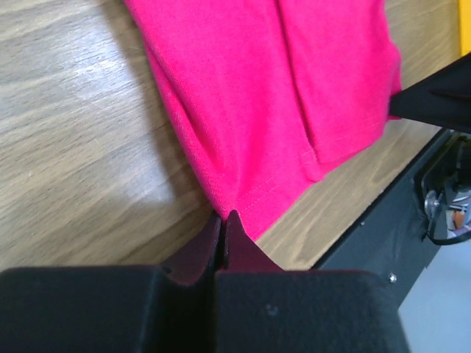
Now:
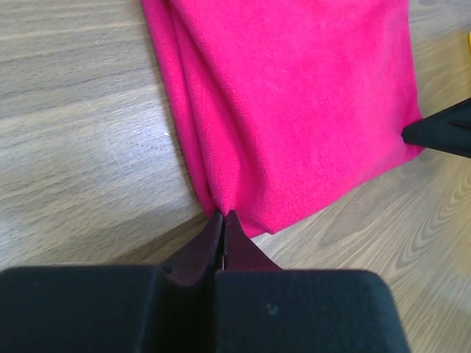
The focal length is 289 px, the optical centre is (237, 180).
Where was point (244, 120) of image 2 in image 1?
moved
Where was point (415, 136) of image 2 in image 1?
moved
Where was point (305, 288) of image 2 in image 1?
on the gripper
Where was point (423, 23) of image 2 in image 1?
out of view
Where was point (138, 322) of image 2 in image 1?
on the gripper
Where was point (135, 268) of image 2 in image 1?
on the gripper
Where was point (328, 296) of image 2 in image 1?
on the gripper
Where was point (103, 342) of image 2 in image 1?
on the gripper
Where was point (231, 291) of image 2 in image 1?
on the gripper
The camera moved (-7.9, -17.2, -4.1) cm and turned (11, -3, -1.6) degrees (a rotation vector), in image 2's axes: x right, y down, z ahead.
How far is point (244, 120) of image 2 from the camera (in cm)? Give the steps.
Match in image 1: it moved, so can't triangulate
Depth by eye ≈ 14.5 cm
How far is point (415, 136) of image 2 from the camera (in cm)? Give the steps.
Match in image 1: it moved, so can't triangulate
Depth by eye ≈ 24.6 cm
